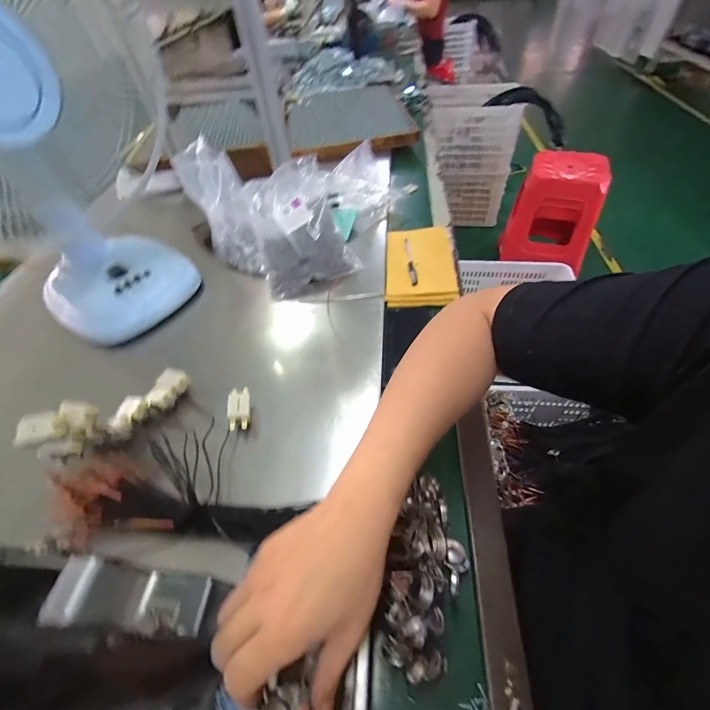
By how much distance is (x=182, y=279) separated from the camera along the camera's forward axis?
25.70 inches

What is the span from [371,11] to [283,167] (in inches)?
79.52

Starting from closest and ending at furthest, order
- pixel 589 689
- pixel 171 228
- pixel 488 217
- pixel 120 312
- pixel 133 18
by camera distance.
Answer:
pixel 589 689
pixel 120 312
pixel 133 18
pixel 171 228
pixel 488 217

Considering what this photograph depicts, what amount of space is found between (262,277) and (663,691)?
0.758 metres

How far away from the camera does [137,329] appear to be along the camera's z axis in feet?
2.096

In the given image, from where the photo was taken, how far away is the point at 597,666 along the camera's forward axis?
1.131 feet

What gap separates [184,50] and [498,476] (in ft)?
3.828

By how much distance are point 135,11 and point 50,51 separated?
8.04 inches

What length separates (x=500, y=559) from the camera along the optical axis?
1.217 ft

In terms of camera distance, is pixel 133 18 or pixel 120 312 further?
pixel 133 18

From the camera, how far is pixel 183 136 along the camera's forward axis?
0.868m

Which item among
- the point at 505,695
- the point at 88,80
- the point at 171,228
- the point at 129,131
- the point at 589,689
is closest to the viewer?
the point at 505,695

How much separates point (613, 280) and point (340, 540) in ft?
0.919

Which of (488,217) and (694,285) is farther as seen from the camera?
(488,217)

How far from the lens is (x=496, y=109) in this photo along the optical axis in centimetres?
171.9

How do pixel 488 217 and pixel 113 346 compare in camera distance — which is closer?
pixel 113 346

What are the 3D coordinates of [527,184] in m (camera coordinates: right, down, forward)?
(0.797, -0.787, 1.605)

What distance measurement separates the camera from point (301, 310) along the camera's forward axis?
737 millimetres

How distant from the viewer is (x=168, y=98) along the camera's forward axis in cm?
80.6

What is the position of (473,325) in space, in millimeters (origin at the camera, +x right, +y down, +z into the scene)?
(114, -28, 336)

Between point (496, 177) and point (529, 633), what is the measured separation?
7.454 ft

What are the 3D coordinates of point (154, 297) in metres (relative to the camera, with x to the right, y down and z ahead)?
(-0.367, -0.105, 0.634)

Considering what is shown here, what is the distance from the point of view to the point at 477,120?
180.5 cm
